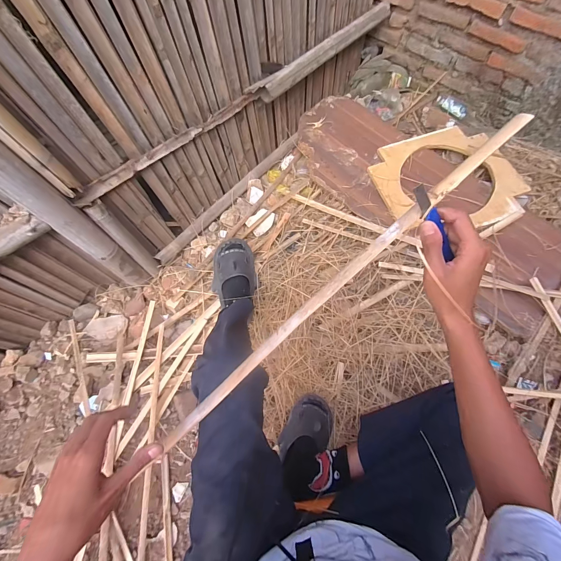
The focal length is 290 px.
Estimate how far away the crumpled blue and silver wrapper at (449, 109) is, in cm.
129.5
